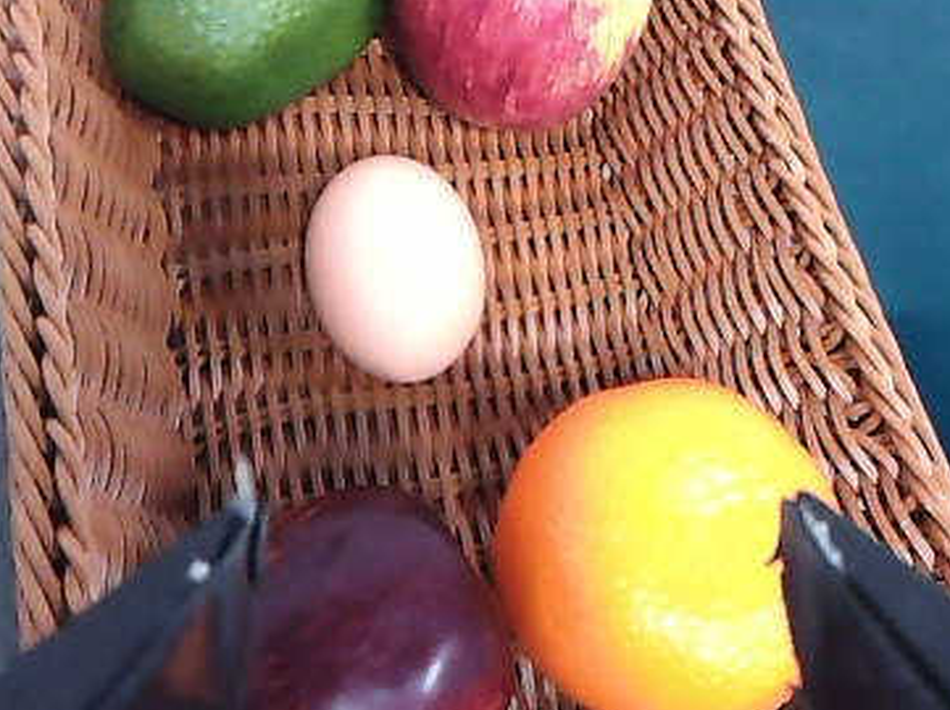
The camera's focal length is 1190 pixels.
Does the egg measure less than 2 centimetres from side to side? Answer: Nope
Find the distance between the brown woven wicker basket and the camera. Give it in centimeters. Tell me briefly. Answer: Estimated at 33.8 centimetres.
